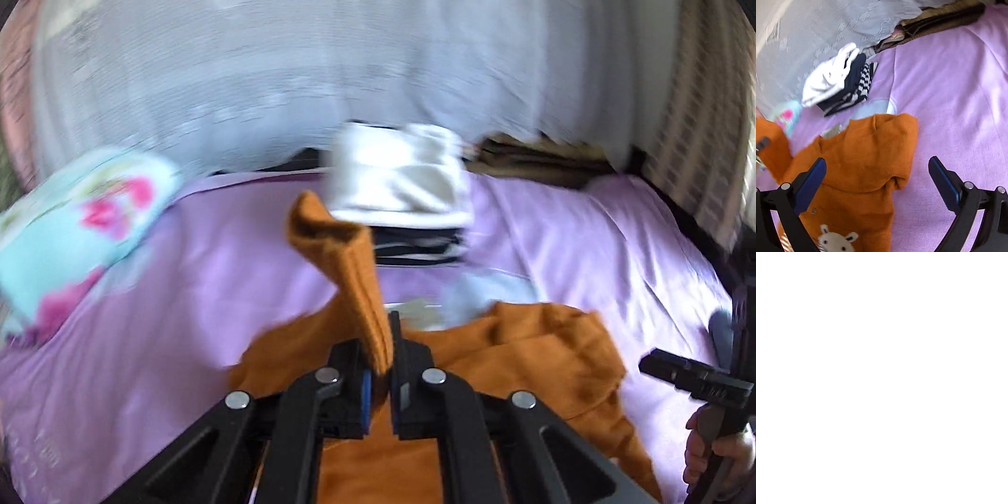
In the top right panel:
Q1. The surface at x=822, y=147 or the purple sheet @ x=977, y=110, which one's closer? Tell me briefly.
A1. The purple sheet @ x=977, y=110 is nearer.

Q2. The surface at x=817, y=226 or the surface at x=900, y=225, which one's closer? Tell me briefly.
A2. The surface at x=900, y=225 is nearer.

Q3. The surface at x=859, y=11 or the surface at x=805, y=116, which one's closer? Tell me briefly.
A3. The surface at x=859, y=11 is nearer.

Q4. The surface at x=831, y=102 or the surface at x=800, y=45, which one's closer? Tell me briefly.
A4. The surface at x=831, y=102 is nearer.

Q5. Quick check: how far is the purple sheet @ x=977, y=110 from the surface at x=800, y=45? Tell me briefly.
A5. Close to 840 millimeters.

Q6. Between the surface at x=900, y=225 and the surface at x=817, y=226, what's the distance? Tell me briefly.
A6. Estimated: 143 millimeters.

